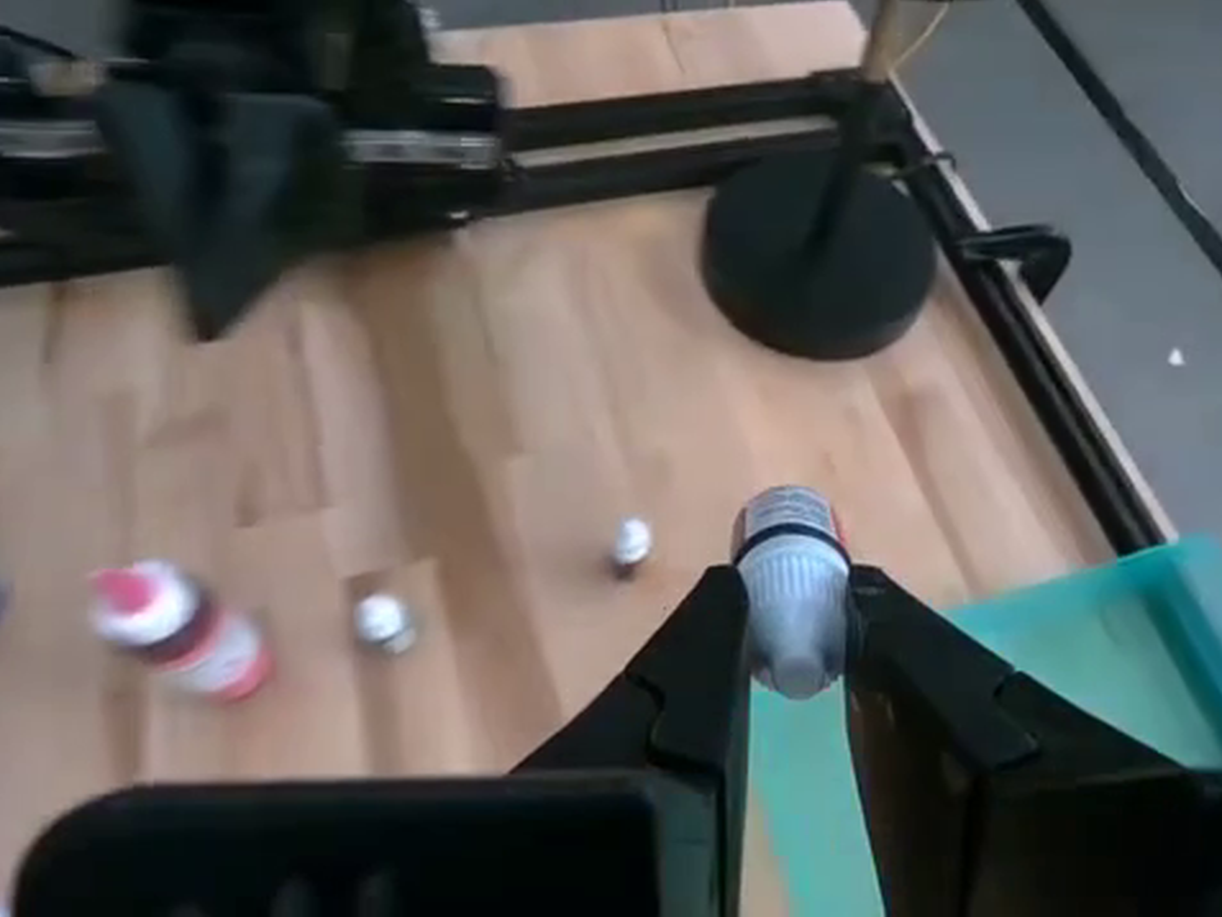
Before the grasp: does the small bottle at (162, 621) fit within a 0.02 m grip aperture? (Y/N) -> N.
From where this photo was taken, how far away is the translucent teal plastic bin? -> Roughly 0.449 m.
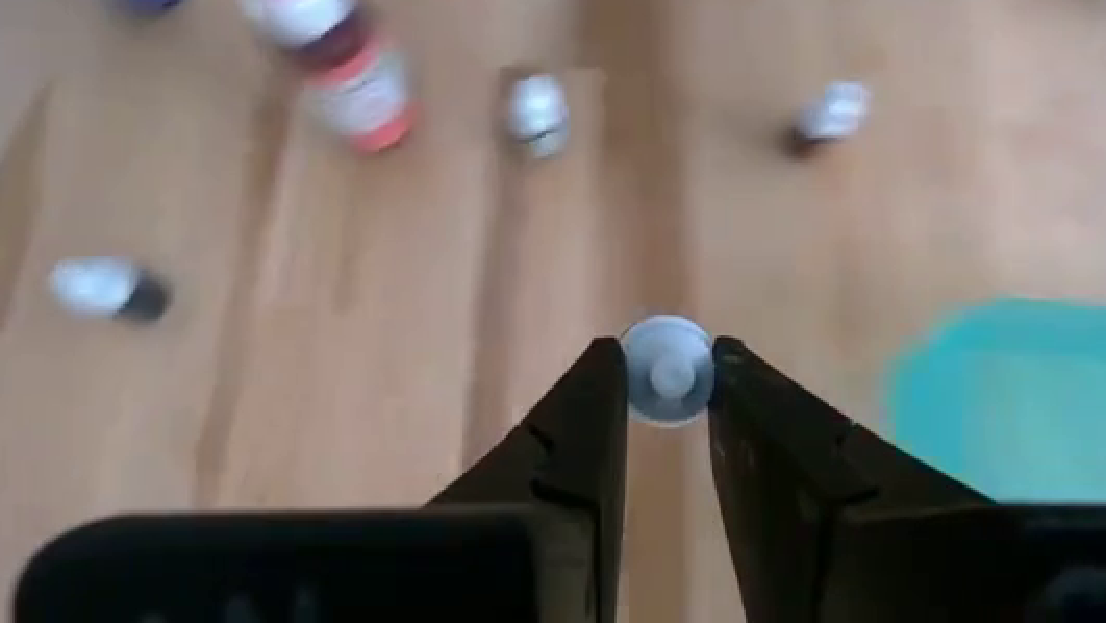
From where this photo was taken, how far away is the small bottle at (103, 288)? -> Roughly 0.236 m.
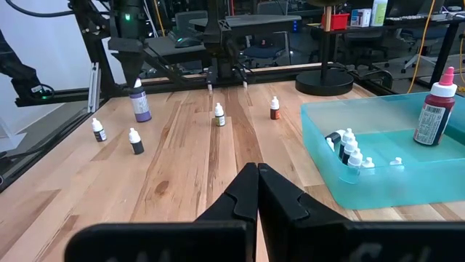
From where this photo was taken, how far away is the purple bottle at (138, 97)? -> Roughly 0.523 m.
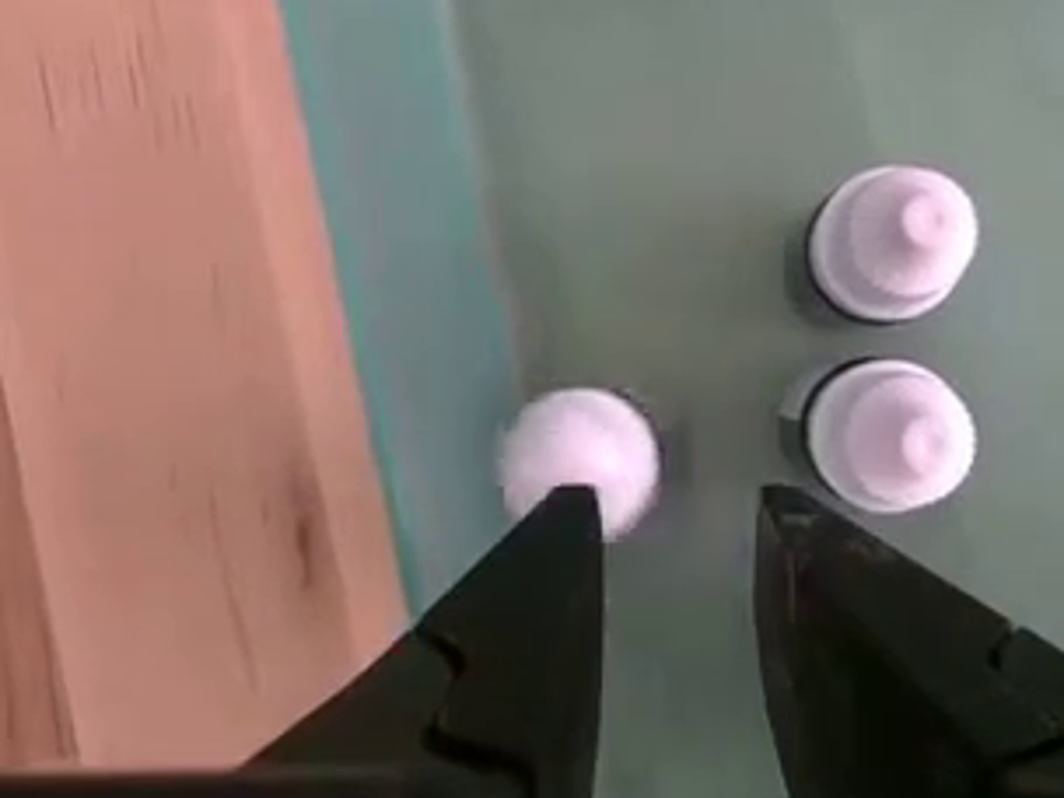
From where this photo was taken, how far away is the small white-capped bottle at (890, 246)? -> Roughly 0.130 m.
